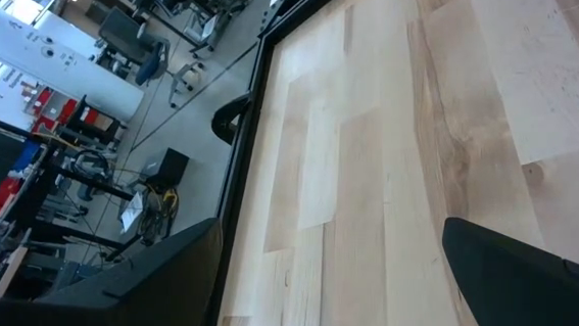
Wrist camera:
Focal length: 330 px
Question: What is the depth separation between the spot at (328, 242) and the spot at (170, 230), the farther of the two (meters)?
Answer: 2.51 m.

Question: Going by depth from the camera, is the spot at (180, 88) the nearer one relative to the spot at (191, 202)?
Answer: No.

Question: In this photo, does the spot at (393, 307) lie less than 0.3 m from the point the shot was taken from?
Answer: Yes.

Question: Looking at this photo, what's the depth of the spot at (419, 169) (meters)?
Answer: 0.23 m.

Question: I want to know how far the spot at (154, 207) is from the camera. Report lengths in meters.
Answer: 3.14 m.

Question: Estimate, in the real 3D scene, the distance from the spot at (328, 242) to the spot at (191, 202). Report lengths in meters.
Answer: 2.57 m.

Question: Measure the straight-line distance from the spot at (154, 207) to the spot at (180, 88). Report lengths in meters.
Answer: 2.09 m.

